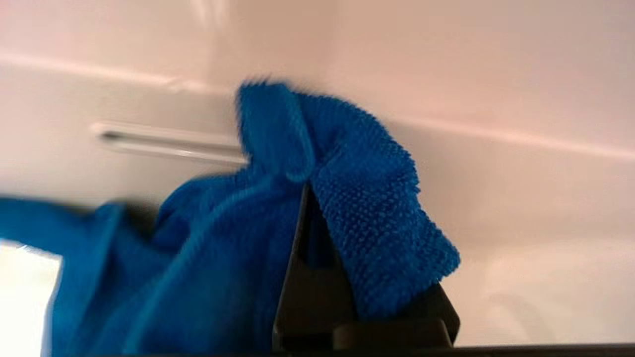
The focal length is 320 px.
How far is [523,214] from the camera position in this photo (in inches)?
7.54

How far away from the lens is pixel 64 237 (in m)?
0.18

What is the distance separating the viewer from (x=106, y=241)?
6.86 inches
